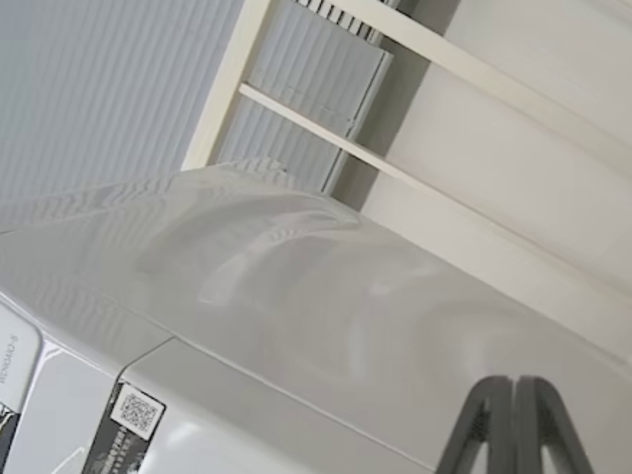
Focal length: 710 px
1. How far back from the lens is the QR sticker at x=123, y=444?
About 344 mm
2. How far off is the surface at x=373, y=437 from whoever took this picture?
About 350 mm
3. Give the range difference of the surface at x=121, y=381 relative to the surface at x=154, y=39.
About -863 mm
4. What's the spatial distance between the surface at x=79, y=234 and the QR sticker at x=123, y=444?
About 137 mm
